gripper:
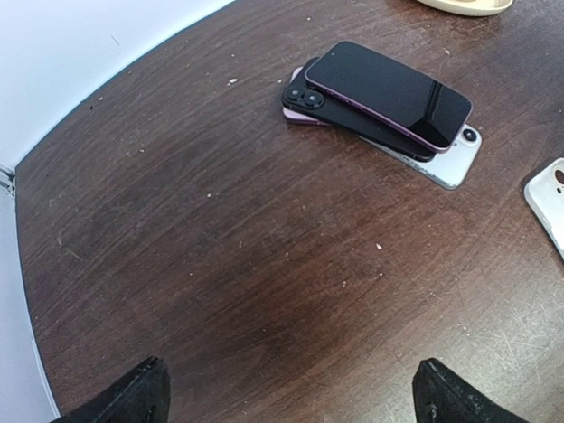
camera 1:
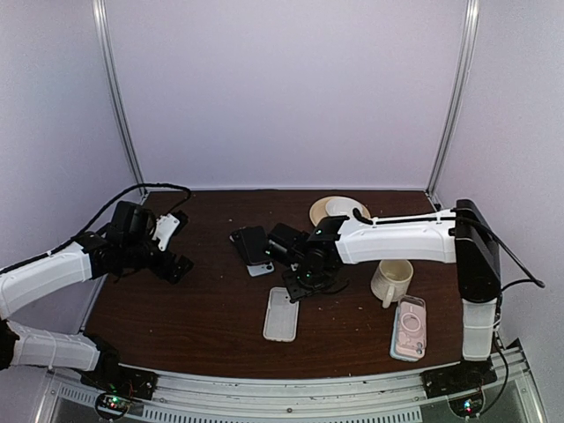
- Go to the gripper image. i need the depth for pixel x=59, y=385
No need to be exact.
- 0.23 meters.
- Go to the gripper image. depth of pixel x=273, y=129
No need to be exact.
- 0.28 meters.
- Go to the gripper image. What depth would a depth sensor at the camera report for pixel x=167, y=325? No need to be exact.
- 0.23 meters.
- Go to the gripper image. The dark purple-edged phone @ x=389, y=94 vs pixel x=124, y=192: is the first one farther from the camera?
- No.
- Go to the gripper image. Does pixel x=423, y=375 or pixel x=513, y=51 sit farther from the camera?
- Pixel x=513, y=51.
